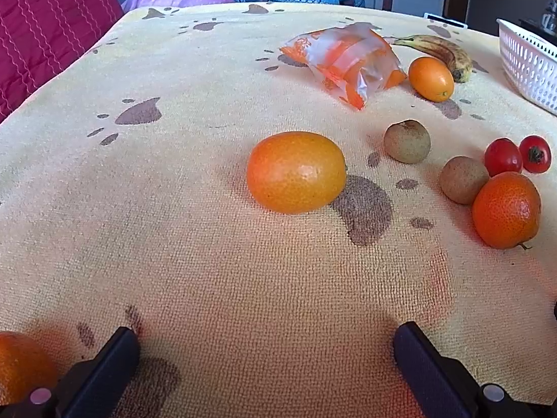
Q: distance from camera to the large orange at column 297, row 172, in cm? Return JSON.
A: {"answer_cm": 12.6}
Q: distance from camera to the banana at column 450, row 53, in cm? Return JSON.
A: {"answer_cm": 26.3}
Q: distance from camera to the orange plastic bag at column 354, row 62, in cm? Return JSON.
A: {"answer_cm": 19.4}
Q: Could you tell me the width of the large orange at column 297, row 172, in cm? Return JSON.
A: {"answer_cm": 4.4}
